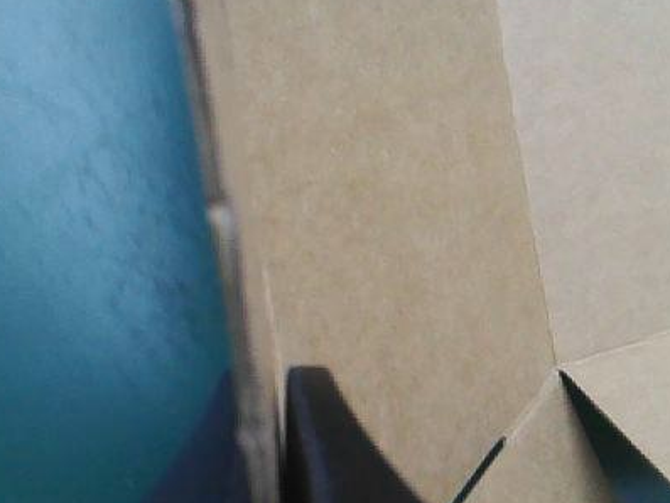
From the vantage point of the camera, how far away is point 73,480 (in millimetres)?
314

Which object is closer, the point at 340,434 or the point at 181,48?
the point at 340,434

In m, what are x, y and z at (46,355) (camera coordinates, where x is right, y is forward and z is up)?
(-0.112, 0.319, -0.040)

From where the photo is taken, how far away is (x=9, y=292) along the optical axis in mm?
321

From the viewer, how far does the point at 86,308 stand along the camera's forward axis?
1.064 feet

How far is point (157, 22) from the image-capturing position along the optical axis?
13.61 inches

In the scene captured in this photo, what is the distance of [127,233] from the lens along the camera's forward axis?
331 mm

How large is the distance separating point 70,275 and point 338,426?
9.85 inches

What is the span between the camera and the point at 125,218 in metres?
0.331

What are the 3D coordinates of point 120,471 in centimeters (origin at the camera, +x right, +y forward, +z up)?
(-8.2, 31.7, -8.4)

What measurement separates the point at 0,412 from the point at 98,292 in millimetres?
57

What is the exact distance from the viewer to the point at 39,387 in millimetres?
317

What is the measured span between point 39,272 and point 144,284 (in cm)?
4.1

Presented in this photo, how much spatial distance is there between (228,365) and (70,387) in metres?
0.062

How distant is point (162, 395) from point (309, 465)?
244mm

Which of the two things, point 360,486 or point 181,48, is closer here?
point 360,486

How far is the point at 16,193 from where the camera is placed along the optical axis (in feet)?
1.070

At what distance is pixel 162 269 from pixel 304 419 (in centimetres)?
24.1

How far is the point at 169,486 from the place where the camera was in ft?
0.279

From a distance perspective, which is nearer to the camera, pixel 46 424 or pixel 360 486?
pixel 360 486

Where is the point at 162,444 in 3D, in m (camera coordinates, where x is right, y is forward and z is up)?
(-0.066, 0.321, -0.074)
